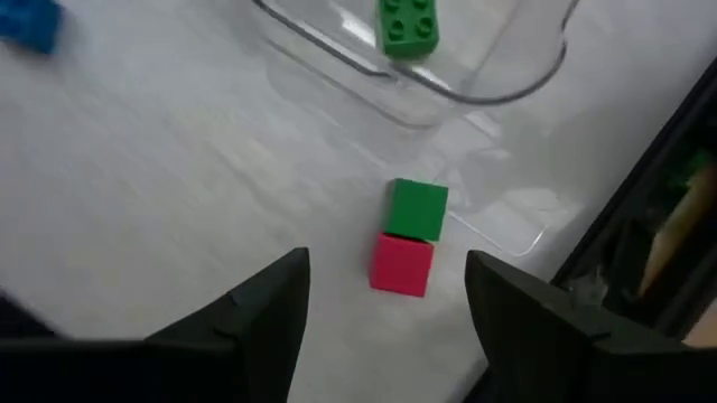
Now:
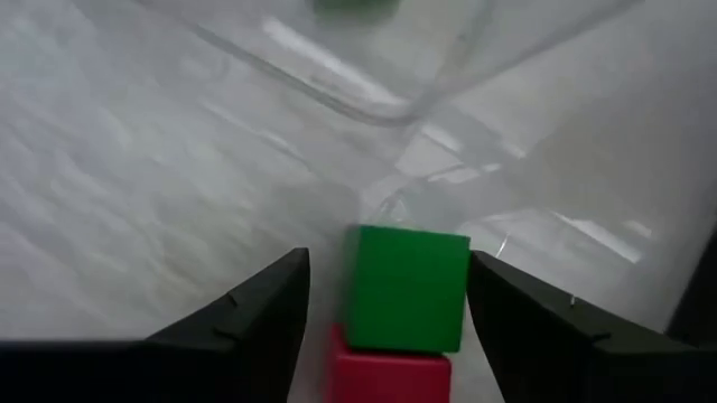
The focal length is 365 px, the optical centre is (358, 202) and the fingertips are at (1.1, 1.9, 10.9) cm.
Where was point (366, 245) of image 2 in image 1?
[399, 188]
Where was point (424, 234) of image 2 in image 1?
[427, 185]
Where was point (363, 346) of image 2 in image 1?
[392, 233]
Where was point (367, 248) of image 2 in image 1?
[399, 190]
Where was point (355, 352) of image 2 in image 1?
[388, 235]
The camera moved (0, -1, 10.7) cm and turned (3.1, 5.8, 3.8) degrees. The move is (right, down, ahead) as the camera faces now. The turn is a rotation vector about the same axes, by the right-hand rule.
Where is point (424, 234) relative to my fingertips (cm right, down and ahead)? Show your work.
Match in image 1: (427, 185)
Lens distortion: small
Without the rotation = (427, 185) rotated by (-3.1, -5.8, -3.8) degrees = (389, 202)
Shift in x = 389 - 424 = -35 px
Pixels from centre = 389 - 358 = 31 px
Depth = (focal length * move right - pixels from centre * move ahead) / shift = (365 * 0 - 31 * 10.7) / (-35) = (0 - 331.7) / (-35) = -331.7 / (-35) = 9.5 cm
Right of the camera = (x - centre x) * depth / focal length = (424 - 358) * 9.5 / 365 = 1.7 cm
Down from the camera = (y - centre y) * depth / focal length = (234 - 202) * 9.5 / 365 = 0.8 cm
From the fingertips = (right, down, depth) - fingertips = (1.7, 0.8, 9.5) - (1.1, 1.9, 10.9) = (0.6, -1.1, -1.4) cm
Between the fingers? maybe
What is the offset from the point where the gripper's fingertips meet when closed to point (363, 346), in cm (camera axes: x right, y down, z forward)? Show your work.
Match in image 1: (392, 233)
Lens distortion: small
Without the rotation = (392, 233) rotated by (-3.1, -5.8, -3.8) degrees = (358, 252)
Shift in y = 252 - 346 = -94 px
Pixels from centre = 252 - 202 = 50 px
Depth = (focal length * move down - pixels from centre * move ahead) / shift = (365 * (-1) - 50 * 10.7) / (-94) = (-365 - 535) / (-94) = -900 / (-94) = 9.6 cm
Right of the camera = (x - centre x) * depth / focal length = (363 - 358) * 9.6 / 365 = 0.1 cm
Down from the camera = (y - centre y) * depth / focal length = (346 - 202) * 9.6 / 365 = 3.8 cm
From the fingertips = (right, down, depth) - fingertips = (0.1, 3.8, 9.6) - (1.1, 1.9, 10.9) = (-1.0, 1.9, -1.3) cm
Between the fingers? maybe
